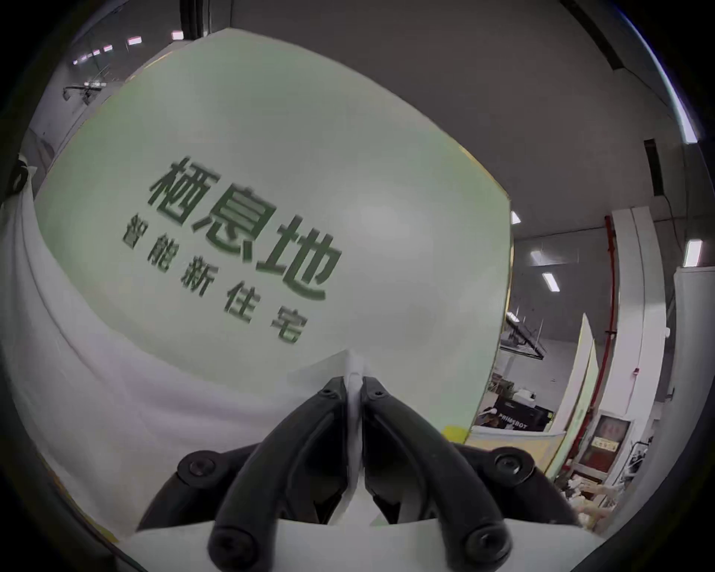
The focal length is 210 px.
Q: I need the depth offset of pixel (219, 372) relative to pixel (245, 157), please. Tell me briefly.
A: Close to -0.042 meters.
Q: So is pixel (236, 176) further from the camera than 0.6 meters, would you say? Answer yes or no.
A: no
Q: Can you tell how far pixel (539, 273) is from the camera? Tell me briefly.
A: About 4.452 meters.
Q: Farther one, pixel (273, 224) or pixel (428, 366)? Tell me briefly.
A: Pixel (428, 366) is further away.
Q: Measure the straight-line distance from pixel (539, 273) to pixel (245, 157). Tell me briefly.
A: Looks like 6.691 meters.
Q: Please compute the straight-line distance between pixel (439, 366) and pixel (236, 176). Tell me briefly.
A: Roughly 0.440 meters.
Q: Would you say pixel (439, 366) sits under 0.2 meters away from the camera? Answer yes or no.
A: no
